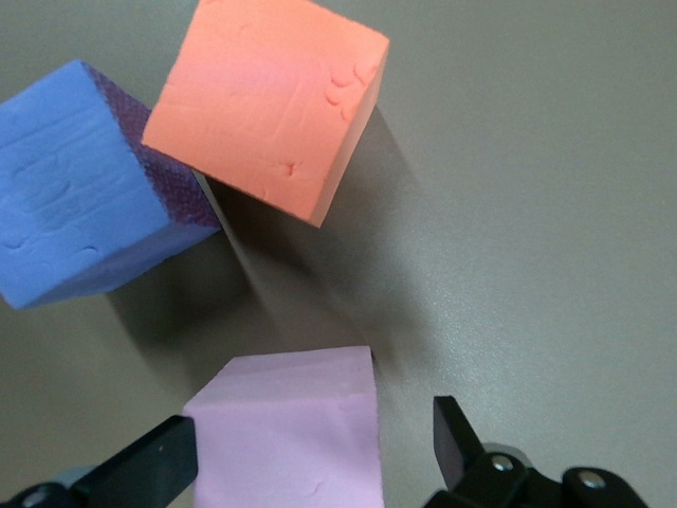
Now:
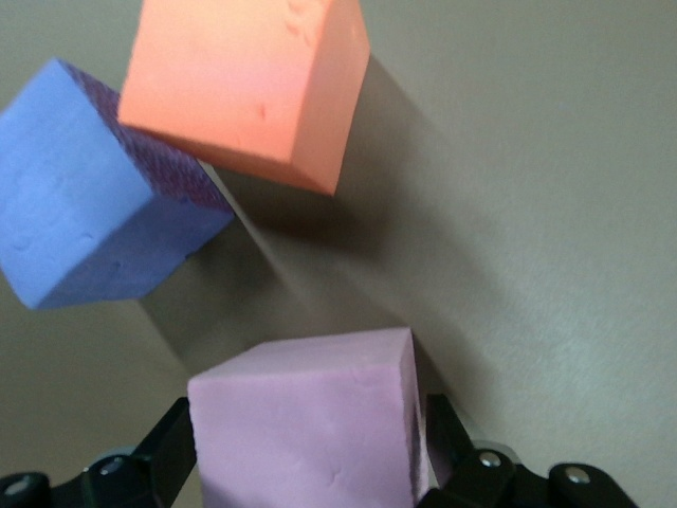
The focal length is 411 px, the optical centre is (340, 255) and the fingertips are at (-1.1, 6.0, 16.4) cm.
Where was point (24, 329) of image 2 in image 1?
out of view
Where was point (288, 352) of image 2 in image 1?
[266, 373]
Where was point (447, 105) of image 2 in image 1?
[434, 168]
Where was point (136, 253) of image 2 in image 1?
[128, 261]
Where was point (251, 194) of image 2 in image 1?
[240, 210]
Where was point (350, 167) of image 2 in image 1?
[338, 205]
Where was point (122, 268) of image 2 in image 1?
[109, 272]
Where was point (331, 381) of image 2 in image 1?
[318, 407]
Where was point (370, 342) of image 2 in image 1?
[340, 363]
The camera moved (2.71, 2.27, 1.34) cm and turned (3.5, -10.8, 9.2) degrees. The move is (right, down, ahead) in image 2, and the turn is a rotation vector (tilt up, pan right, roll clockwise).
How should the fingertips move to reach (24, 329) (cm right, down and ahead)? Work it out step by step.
Same point in image 1: out of view, so can't triangulate
Depth ≈ 20.1 cm
Right of the camera ≈ -15.7 cm
Down from the camera ≈ 3.7 cm
Offset = (right, down, depth) − fingertips = (-15.7, 3.7, 20.1) − (-1.1, 6.0, 16.4) = (-14.6, -2.3, 3.7) cm
Would closing now pinch that exact spot? no
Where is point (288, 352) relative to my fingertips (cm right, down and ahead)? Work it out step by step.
Same point in image 1: (266, 373)
Lens distortion: small
With the camera's turn undone = (266, 373) rotated by (-3.5, 10.8, -9.2) degrees = (365, 403)
Shift in x = 365 − 288 = 77 px
Pixels from centre = 365 − 340 = 25 px
Depth = (focal length × move right − pixels from centre × move ahead) ÷ shift = (411 × 2.71 − 25 × 1.34) ÷ 77 = (1113.81 − 33.5) ÷ 77 = 1080.31 ÷ 77 = 14.0 cm
Right of the camera = (x − centre x) × depth ÷ focal length = (288 − 340) × 14.0 ÷ 411 = -1.8 cm
Down from the camera = (y − centre y) × depth ÷ focal length = (352 − 255) × 14.0 ÷ 411 = 3.3 cm
Offset = (right, down, depth) − fingertips = (-1.8, 3.3, 14.0) − (-1.1, 6.0, 16.4) = (-0.7, -2.7, -2.4) cm
Would closing now pinch that exact spot? no
